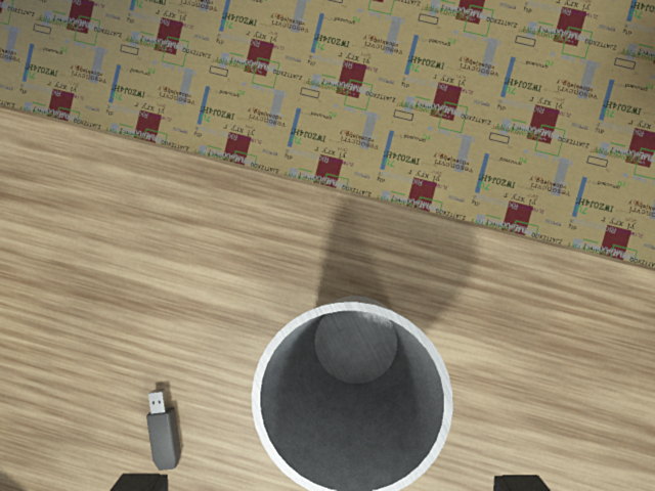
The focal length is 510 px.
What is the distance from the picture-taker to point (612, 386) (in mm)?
277

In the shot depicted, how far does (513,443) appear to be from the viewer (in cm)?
28.2

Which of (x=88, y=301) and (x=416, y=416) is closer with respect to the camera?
(x=416, y=416)

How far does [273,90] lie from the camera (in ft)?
3.766

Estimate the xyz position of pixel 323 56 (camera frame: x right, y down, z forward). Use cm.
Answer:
(-0.8, -42.2, 113.7)

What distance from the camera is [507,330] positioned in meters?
0.280

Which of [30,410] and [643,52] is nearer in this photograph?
[30,410]

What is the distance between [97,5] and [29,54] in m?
0.199

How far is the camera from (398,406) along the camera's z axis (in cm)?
23.6

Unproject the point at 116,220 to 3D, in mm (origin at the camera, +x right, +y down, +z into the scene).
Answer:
(-122, -14, 294)

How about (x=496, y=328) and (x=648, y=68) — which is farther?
(x=648, y=68)

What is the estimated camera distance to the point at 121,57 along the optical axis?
1171 mm

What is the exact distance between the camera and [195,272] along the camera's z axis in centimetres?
29.2

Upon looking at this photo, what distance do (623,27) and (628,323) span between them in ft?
3.505

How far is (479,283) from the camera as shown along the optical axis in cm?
28.0

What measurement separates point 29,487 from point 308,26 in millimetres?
1056

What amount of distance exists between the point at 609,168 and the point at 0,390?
3.808ft
